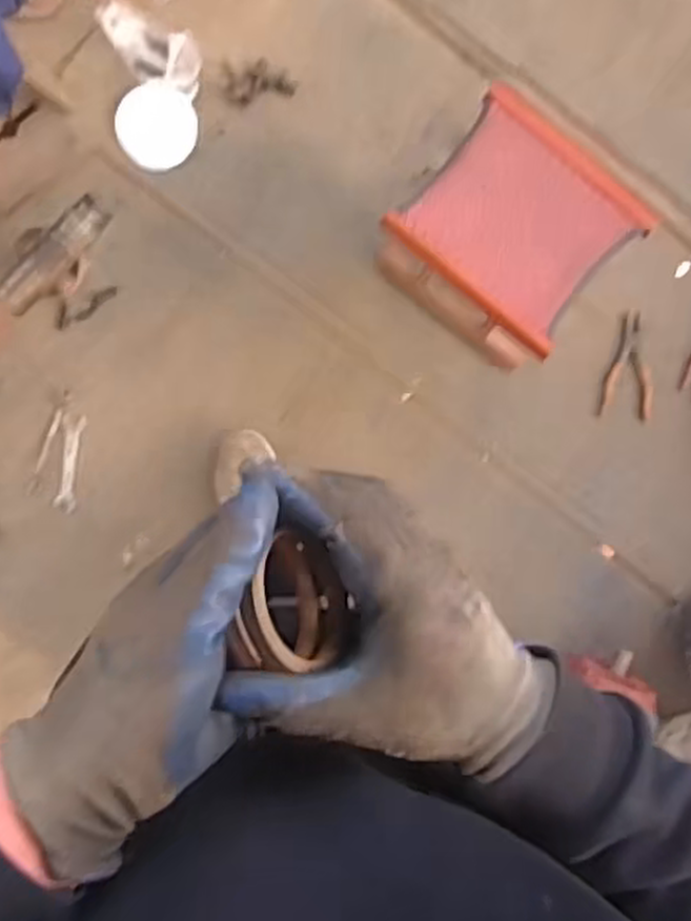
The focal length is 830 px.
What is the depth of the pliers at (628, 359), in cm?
147.6
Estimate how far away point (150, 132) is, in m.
1.373
